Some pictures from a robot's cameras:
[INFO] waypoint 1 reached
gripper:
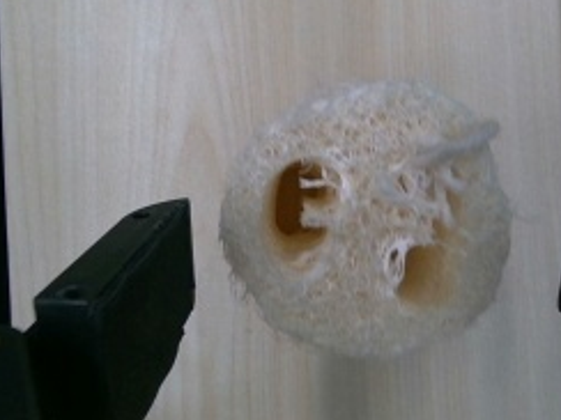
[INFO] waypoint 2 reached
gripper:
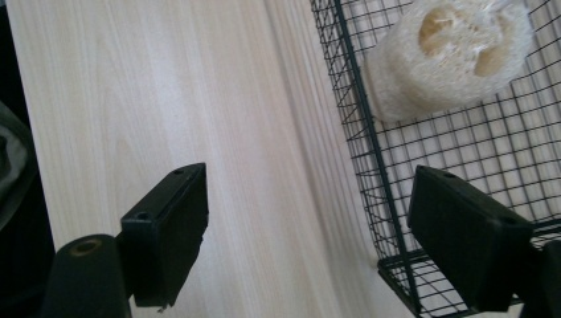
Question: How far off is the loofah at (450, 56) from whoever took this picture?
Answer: I'd estimate 14.3 centimetres.

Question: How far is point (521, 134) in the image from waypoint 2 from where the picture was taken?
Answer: It's roughly 21.7 centimetres from the lens.

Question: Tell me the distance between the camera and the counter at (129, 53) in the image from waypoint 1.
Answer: 18.2 centimetres.

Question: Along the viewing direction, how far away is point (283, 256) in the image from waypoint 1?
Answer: Estimated at 10.6 centimetres.

